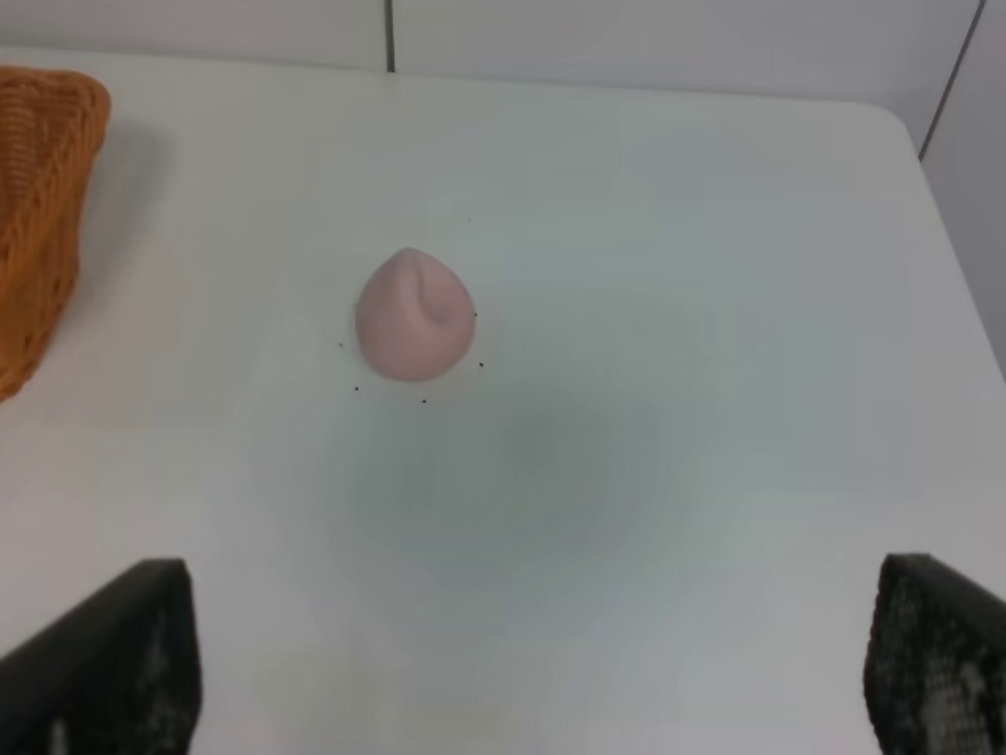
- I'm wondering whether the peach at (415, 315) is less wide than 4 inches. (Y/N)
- Y.
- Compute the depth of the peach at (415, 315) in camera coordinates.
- About 48.2 centimeters from the camera.
